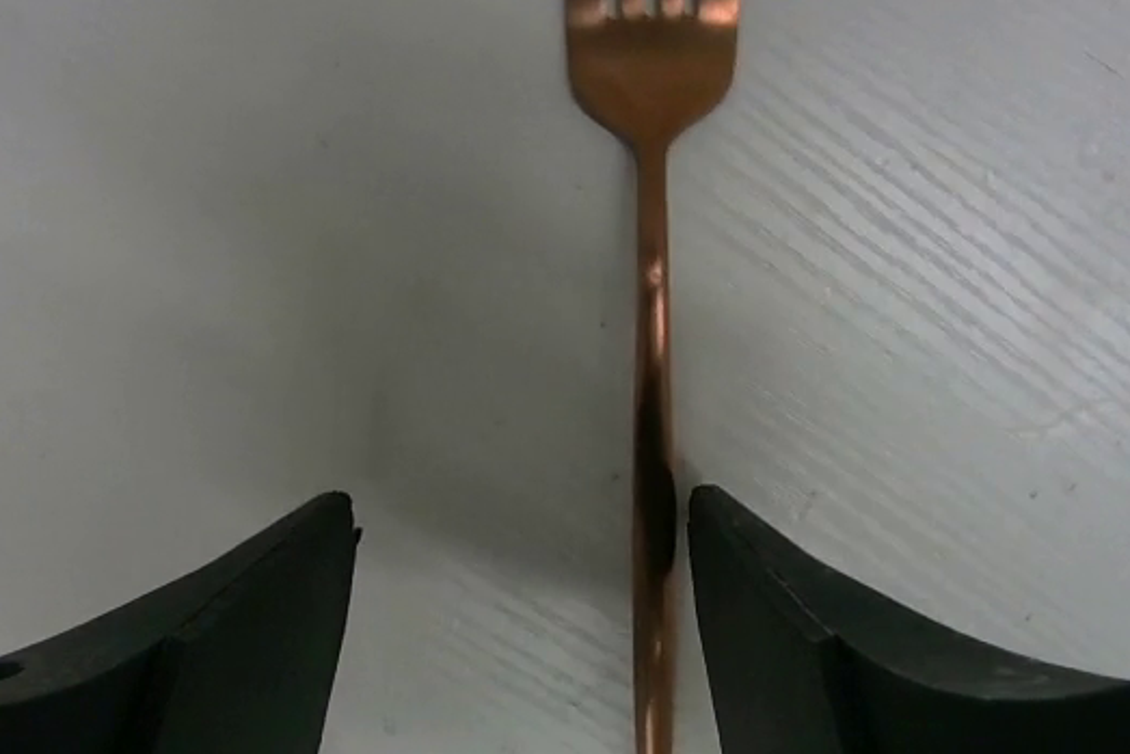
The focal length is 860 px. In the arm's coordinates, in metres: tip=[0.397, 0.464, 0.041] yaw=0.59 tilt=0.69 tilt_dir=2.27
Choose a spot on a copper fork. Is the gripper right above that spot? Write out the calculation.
Copper fork: at (649, 61)
Going straight down, the gripper lands at: (523, 502)
Error right in the image ≈ 0.022 m
Error up in the image ≈ 0.072 m
Image right, in the arm's axes = (cos(yaw), sin(yaw)) = (cos(0.59), sin(0.59)) = (0.831, 0.556)
Image up, in the arm's axes = (-sin(yaw), cos(yaw)) = (-0.556, 0.831)
Move = error right * image right + error up * image up = 0.022 * (0.831, 0.556) + 0.072 * (-0.556, 0.831) = (-0.022, 0.072) m
Target = tip + move = (0.397, 0.464) + (-0.022, 0.072) = (0.375, 0.536) m
Distance to move = sqrt((-0.022)^2 + 0.072^2) = 0.075 m
Lined up (within 0.02 m)? 0.075 >= 0.02, so no
